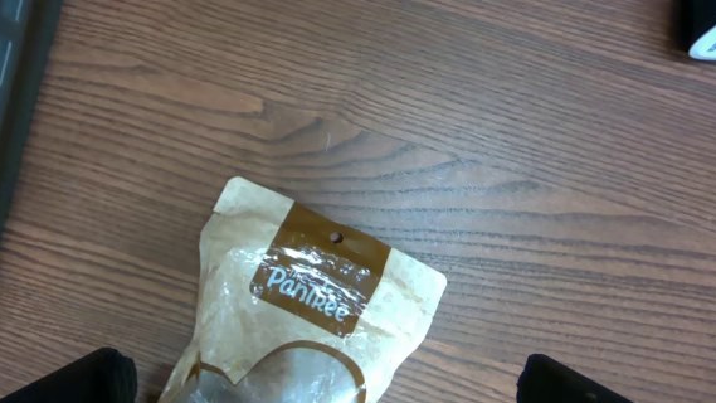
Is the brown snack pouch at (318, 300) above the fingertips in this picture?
Yes.
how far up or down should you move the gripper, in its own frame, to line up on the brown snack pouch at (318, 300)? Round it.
Down 0.08 metres.
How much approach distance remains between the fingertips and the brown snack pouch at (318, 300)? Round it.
0.14 metres.
